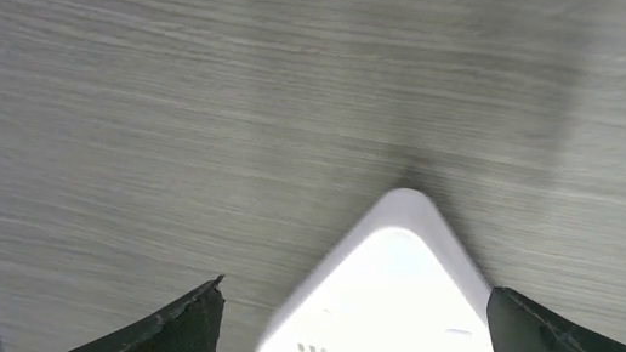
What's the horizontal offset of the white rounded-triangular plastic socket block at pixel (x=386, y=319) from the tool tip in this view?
1.1cm to the right.
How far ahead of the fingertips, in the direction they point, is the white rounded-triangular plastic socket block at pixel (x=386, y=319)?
About 3.2cm.
